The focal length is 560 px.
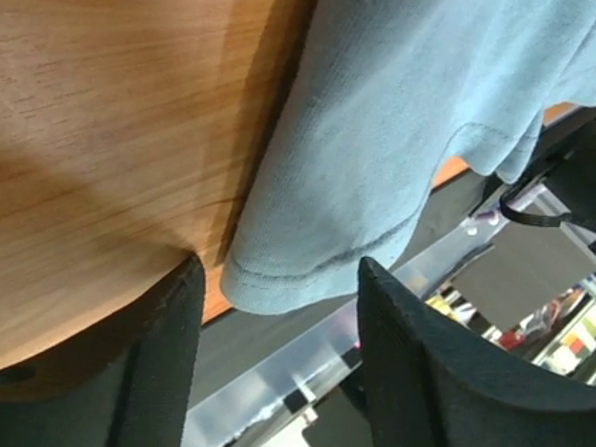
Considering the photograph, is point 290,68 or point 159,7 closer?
point 159,7

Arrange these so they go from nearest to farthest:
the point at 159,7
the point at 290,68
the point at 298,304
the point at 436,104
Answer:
the point at 159,7, the point at 290,68, the point at 436,104, the point at 298,304

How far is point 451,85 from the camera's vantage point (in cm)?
12.9

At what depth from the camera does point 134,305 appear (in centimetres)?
10.5

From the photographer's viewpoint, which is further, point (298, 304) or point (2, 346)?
point (298, 304)

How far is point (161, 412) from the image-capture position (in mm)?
98

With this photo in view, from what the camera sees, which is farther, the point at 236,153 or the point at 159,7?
the point at 236,153

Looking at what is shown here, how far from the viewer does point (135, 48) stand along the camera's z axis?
2.83 inches

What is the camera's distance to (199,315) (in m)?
0.140

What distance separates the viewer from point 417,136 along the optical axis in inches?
5.36

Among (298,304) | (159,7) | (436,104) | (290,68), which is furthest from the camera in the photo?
(298,304)

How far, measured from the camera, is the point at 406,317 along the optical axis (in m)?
0.101

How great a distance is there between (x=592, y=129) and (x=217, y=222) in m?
0.350

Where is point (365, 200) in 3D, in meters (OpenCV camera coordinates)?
(0.017, -0.006, 0.144)

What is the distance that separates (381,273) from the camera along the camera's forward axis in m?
0.131

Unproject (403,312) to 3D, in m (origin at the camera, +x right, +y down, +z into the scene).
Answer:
(0.019, 0.016, 0.103)

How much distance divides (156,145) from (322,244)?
66mm

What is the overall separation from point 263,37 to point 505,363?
0.062 m

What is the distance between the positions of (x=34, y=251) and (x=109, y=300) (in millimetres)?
41

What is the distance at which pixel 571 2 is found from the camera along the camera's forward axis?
14.1 cm

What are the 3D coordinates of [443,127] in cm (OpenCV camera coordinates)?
(3.7, -2.5, 14.3)

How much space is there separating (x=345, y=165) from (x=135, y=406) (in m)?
0.069
